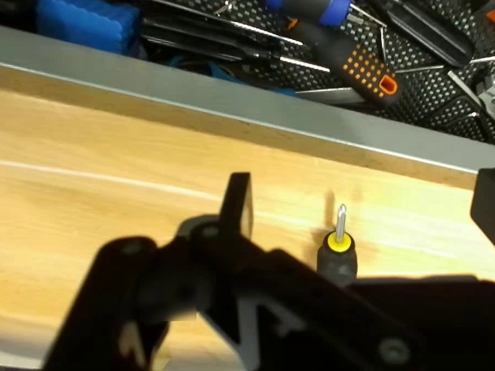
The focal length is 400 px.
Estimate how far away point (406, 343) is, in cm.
6.8
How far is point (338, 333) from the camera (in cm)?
7.1
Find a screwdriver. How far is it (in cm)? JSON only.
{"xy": [361, 69], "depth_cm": 29.7}
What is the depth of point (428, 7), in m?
0.277
